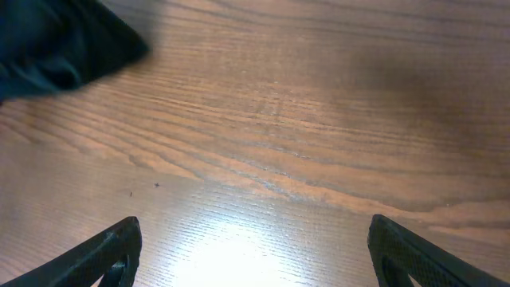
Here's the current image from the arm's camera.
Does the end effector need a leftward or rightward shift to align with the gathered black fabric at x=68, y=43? left
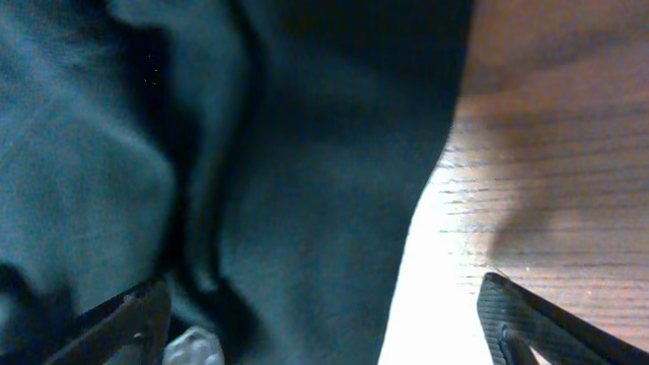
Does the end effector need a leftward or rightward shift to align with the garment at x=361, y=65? right
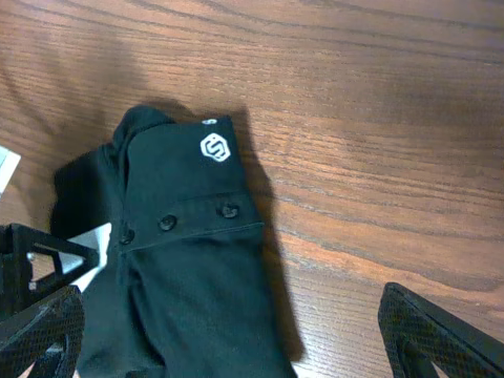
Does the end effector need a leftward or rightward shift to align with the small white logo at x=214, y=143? left
